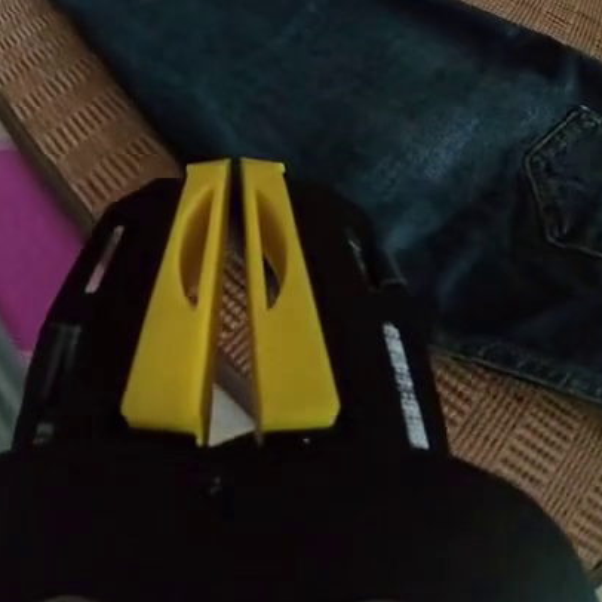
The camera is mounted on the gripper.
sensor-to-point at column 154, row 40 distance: 35.8 cm
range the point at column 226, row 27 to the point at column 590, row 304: 41.3 cm
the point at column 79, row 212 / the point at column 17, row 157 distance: 11.9 cm
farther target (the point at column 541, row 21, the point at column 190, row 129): the point at column 541, row 21
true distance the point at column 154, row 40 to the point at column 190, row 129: 14.1 cm
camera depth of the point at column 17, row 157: 33.8 cm
